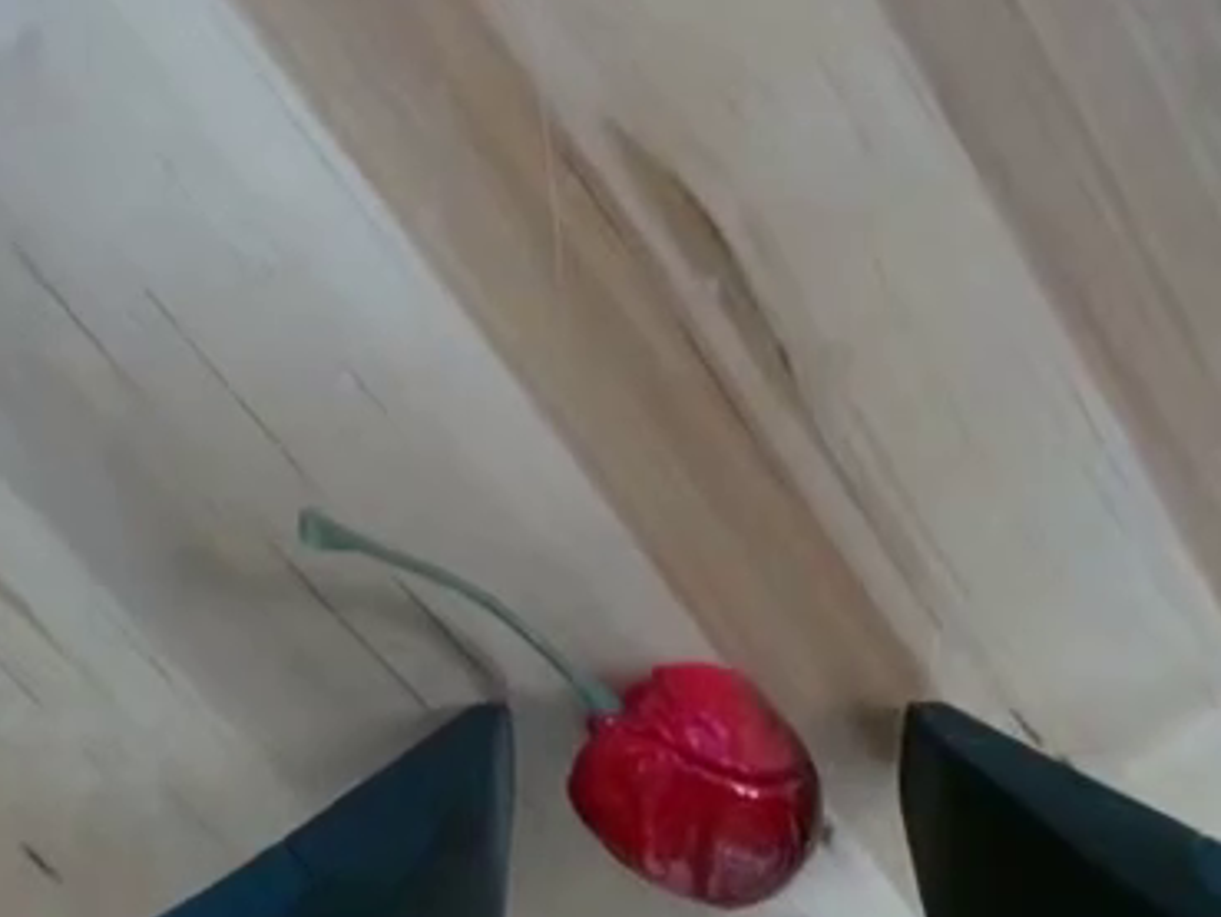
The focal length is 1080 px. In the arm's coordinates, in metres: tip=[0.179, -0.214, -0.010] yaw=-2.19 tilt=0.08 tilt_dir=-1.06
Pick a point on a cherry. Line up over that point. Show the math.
Cherry: pixel (693, 782)
Going straight down, the gripper lands at: (721, 751)
Offset right in the image ~ -0.003 m
Offset up in the image ~ 0.001 m
Image right, in the arm's axes = (cos(yaw), sin(yaw)) = (cos(-2.19), sin(-2.19)) = (-0.580, -0.814)
Image up, in the arm's axes = (-sin(yaw), cos(yaw)) = (0.814, -0.580)
Move = offset right * image right + offset up * image up = -0.003 * (-0.580, -0.814) + 0.001 * (0.814, -0.580) = (0.003, 0.002) m
Goal = tip + move = (0.179, -0.214) + (0.003, 0.002) = (0.182, -0.212) m
Length of the move = sqrt(0.003**2 + 0.002**2) = 0.004 m
Lined up before the move (within 0.02 m)? 0.004 < 0.02, so yes
